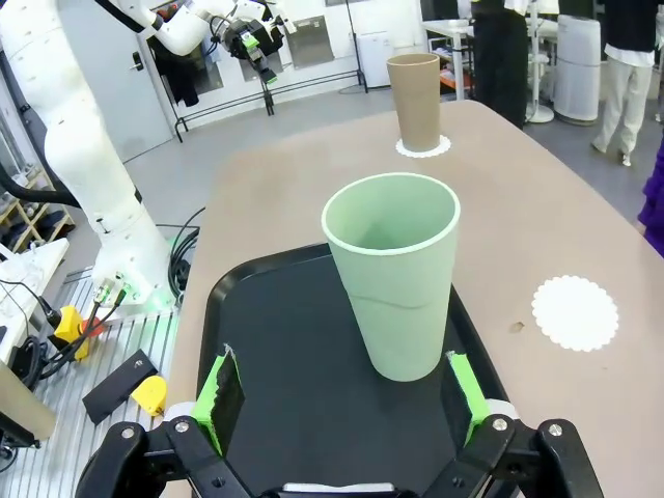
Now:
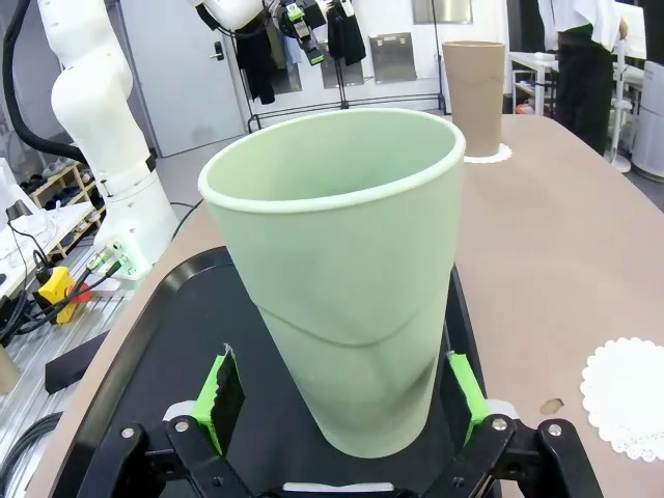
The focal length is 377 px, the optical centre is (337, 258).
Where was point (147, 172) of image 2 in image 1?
[137, 205]
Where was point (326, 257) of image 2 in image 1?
[414, 269]
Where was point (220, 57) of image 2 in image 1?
[140, 67]
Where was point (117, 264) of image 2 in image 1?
[122, 292]
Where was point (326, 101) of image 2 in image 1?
[248, 93]
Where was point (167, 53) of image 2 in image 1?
[87, 71]
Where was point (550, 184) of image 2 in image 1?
[486, 167]
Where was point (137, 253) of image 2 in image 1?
[139, 279]
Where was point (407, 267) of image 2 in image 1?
[443, 265]
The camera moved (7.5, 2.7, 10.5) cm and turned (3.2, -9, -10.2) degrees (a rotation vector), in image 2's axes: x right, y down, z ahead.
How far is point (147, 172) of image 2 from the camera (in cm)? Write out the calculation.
Match in image 1: (137, 205)
Lens distortion: too large to triangulate
Depth by eye: about 57.0 cm
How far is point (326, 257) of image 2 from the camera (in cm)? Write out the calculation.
Match in image 1: (414, 269)
Lens distortion: small
Corrected for the turn = (414, 269) rotated by (-3.2, 9, 10.2) degrees = (473, 311)
Disparity in x = 473 - 326 = 147 px
Pixels from centre = 473 - 337 = 136 px
Depth = (focal length * move right - pixels from centre * move ahead) / disparity = (377 * 7.5 - 136 * 10.5) / 147 = (2827.5 - 1428) / 147 = 1399.5 / 147 = 9.5 cm
